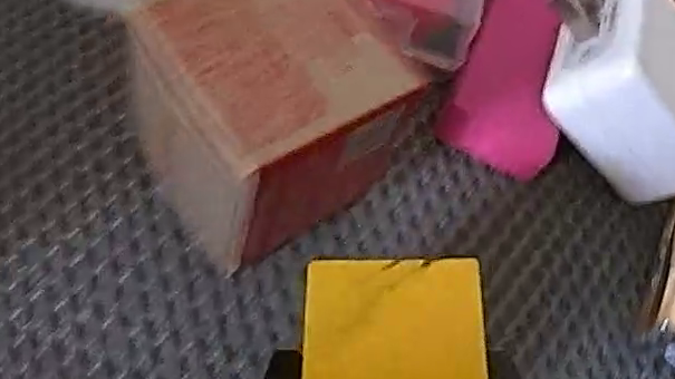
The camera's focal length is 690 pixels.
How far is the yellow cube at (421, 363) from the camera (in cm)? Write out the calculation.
Actual size ≈ 2.8 cm
Edge pixels: (303, 365), (488, 363)
Apparent size = √((488 - 303)² + (365 - 363)²) = 185 px
Distance = focal length · actual size / apparent size = 690 · 2.8 / 185 = 10.4 cm
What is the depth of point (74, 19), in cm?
16.7
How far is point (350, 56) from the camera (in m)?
0.133
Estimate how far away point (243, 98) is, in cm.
12.0
